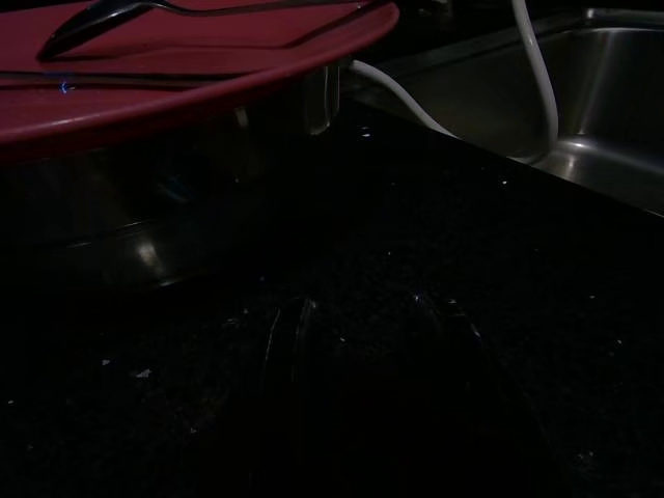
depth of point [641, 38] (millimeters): 532
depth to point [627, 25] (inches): 21.2
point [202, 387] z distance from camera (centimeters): 12.8
